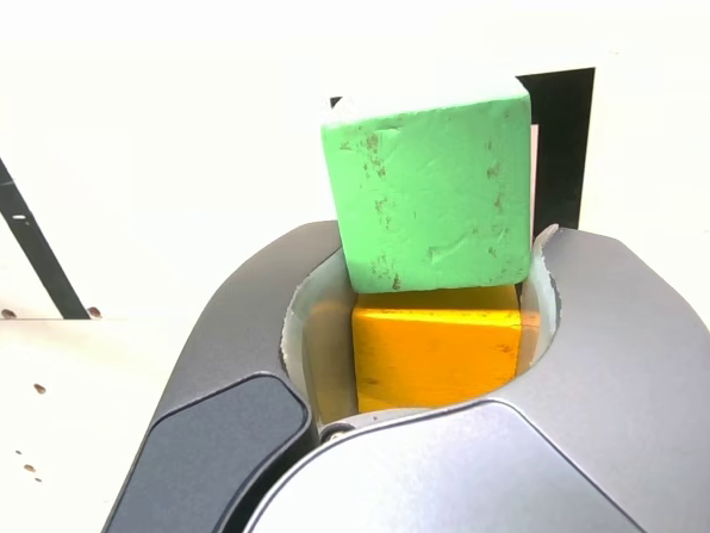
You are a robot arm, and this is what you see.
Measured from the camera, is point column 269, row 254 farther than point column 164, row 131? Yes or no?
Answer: no
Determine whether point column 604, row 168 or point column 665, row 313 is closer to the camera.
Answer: point column 665, row 313
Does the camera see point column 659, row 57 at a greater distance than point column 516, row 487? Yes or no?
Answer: yes
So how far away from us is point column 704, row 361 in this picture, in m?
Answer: around 0.065 m
